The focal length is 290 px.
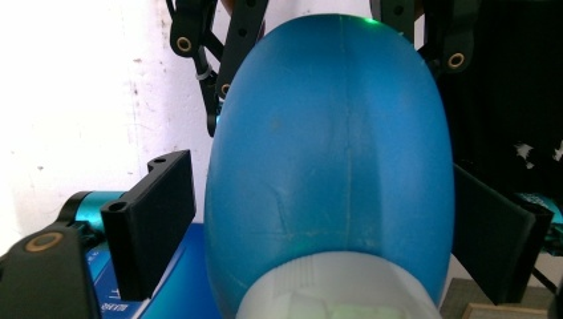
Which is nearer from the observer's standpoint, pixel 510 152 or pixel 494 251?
pixel 494 251

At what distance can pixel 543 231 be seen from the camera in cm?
6.7

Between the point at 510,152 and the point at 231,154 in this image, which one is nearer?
the point at 231,154

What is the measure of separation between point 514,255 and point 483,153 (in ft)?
1.183

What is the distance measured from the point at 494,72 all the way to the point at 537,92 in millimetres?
47

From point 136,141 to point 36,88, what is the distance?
0.359 ft

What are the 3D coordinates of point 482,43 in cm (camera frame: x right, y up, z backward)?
(22.7, 13.2, -32.3)

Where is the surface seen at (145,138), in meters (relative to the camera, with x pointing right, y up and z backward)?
(-0.149, 0.023, -0.313)

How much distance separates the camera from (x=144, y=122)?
1.009ft

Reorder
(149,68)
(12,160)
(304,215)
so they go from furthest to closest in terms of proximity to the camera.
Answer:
(12,160)
(149,68)
(304,215)

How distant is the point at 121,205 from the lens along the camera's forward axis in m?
0.072

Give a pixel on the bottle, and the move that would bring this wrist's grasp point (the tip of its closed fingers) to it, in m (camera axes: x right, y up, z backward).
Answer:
[332,145], offset (0.001, 0.010, 0.056)

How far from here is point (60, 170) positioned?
324mm

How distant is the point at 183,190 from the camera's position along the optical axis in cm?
10.2

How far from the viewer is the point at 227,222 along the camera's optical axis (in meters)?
0.060

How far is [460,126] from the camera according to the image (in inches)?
14.44

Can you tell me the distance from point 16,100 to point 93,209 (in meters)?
0.324

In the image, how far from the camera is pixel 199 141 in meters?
0.315
